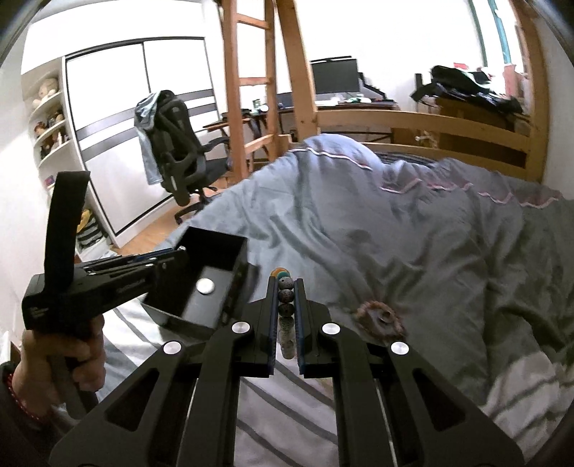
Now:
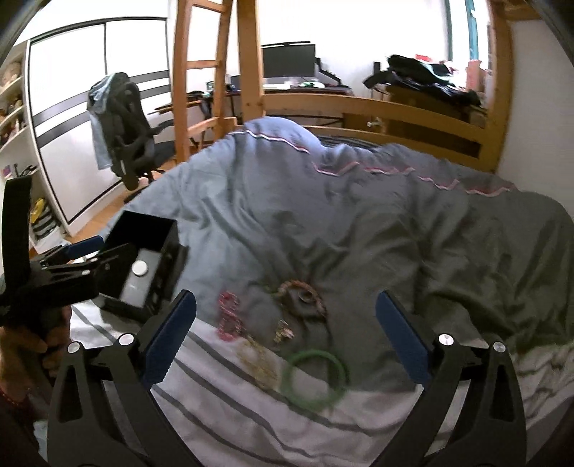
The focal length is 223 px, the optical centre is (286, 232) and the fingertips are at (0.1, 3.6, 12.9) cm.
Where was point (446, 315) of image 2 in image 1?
[513, 330]
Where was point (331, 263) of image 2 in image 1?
[408, 282]
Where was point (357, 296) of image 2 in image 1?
[437, 315]
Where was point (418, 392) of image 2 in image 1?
[490, 405]
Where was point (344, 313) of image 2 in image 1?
[422, 332]
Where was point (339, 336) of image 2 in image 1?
[418, 354]
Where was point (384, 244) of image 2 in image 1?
[458, 262]
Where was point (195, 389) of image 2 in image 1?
[268, 412]
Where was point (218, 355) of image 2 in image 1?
[296, 377]
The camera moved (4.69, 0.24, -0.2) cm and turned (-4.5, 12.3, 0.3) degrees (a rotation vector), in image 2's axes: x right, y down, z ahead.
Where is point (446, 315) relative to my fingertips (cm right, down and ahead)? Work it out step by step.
Match in image 1: (513, 330)
Lens distortion: too large to triangulate
Depth by eye ~ 22.1 cm
Right of the camera ~ 21.0 cm
Down from the camera ~ 11.0 cm
Offset = (right, down, depth) - fingertips = (21.0, 11.0, 22.1) - (0.1, 3.6, 12.9) = (20.9, 7.4, 9.2) cm
Would closing now pinch that exact spot? no
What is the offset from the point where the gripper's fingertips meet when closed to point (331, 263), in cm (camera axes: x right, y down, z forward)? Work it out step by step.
Match in image 1: (408, 282)
Lens distortion: too large to triangulate
Depth by eye ~ 32.0 cm
Right of the camera ~ 6.5 cm
Down from the camera ~ 4.6 cm
Offset = (right, down, depth) - fingertips = (6.5, 4.6, 32.0) - (0.1, 3.6, 12.9) = (6.4, 1.0, 19.1) cm
Would closing now pinch that exact spot? no
